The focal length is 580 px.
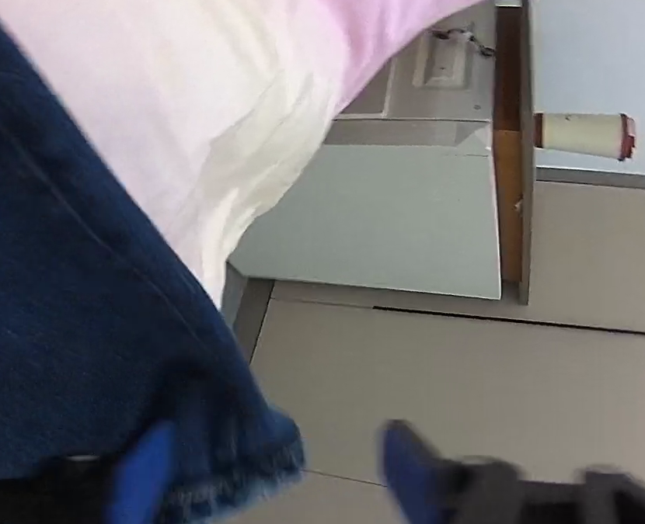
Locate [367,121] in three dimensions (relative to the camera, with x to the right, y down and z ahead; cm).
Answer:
(7.1, -22.0, 88.8)

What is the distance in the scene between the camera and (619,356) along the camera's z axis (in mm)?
1210

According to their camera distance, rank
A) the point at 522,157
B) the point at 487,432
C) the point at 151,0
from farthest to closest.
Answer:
the point at 487,432, the point at 522,157, the point at 151,0

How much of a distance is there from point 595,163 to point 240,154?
1.373m

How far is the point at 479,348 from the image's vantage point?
4.235 feet

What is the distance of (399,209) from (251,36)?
79.4 cm

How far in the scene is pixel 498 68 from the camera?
0.881 metres

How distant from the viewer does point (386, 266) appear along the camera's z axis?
47.95 inches

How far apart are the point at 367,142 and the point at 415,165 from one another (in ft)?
0.278

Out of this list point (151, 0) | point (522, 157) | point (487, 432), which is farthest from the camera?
point (487, 432)

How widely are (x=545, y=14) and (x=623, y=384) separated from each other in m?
0.825

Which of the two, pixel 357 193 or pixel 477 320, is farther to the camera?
pixel 477 320

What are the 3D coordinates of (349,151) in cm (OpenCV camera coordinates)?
(4.2, -17.1, 88.8)

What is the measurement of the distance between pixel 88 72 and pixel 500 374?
1.227 meters

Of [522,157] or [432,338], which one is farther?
[432,338]

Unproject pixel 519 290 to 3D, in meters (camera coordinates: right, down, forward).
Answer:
(0.441, 0.060, 1.246)

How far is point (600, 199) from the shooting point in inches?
55.07

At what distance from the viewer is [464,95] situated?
859mm

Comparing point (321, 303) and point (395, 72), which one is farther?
point (321, 303)

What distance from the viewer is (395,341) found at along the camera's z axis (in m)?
1.337

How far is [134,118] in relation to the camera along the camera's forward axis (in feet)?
0.637

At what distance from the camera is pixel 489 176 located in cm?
87.7

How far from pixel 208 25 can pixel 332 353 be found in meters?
1.179
